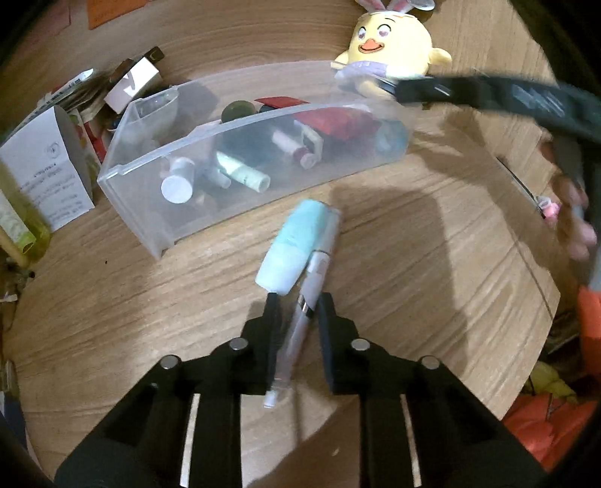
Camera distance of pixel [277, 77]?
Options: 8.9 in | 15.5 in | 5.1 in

8.9 in

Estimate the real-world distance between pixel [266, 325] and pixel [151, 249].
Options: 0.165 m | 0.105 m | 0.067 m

0.105 m

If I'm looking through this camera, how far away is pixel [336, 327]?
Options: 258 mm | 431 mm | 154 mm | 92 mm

92 mm

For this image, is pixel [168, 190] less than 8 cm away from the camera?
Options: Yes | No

No

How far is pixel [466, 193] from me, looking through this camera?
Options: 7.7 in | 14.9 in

7.7 in

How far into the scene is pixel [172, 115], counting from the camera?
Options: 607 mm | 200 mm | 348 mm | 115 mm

200 mm

